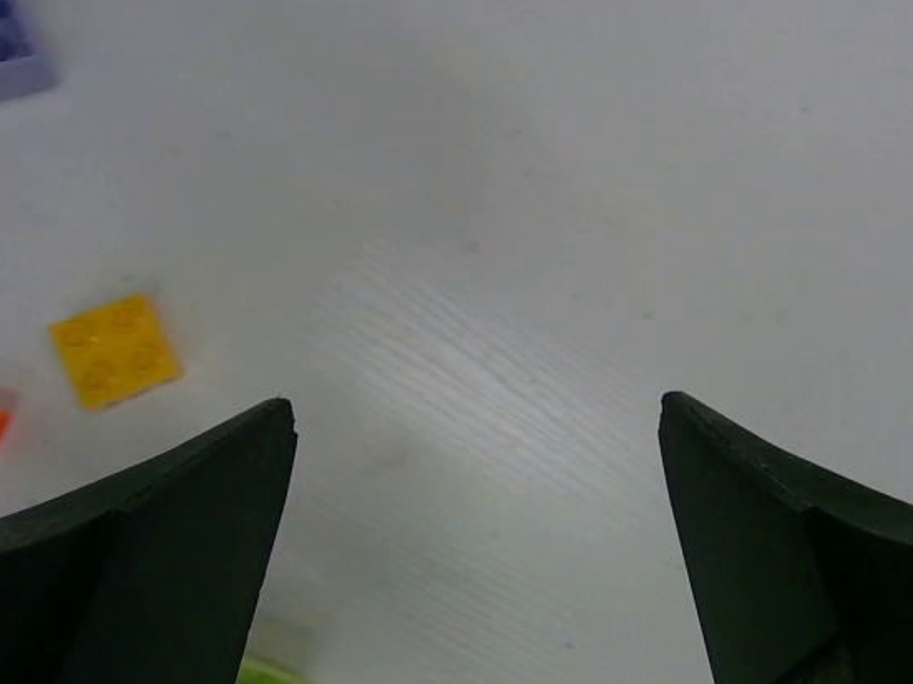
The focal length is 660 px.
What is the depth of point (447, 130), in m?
0.288
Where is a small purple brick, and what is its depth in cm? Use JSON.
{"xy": [4, 63], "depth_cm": 22.1}
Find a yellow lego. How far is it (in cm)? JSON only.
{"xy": [115, 352], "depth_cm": 22.1}
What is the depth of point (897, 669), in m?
0.063
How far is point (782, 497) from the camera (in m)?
0.086
